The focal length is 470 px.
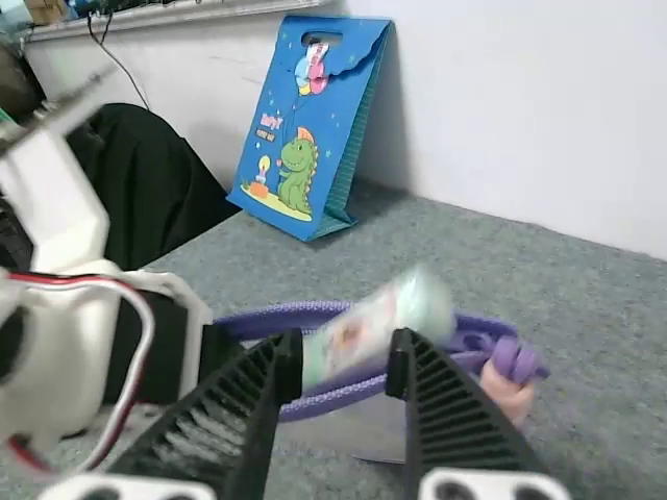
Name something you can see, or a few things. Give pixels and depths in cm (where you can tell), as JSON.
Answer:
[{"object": "blue gift bag", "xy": [307, 125], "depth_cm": 58.4}, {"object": "tube", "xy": [377, 316]}, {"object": "pink charm", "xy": [509, 395]}]

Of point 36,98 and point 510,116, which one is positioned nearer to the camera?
point 510,116

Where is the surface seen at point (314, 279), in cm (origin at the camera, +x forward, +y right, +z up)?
(51.5, -3.3, -3.2)

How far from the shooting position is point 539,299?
0.419 meters

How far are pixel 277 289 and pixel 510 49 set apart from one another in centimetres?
33.1

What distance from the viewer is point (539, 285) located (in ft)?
1.421

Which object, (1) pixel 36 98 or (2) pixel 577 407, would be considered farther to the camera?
(1) pixel 36 98

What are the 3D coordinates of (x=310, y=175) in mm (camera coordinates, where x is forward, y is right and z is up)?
(576, -41, 92)

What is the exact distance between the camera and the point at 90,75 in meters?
1.356

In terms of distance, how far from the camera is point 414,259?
50.5 cm

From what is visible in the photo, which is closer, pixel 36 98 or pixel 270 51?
pixel 270 51

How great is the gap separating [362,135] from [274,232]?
0.172 meters

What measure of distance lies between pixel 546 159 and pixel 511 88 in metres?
0.078

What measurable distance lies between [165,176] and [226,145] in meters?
0.242

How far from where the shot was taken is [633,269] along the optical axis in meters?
0.424

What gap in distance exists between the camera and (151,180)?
75.8 centimetres

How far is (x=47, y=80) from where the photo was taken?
1743 mm

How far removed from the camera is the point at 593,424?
31.6 cm
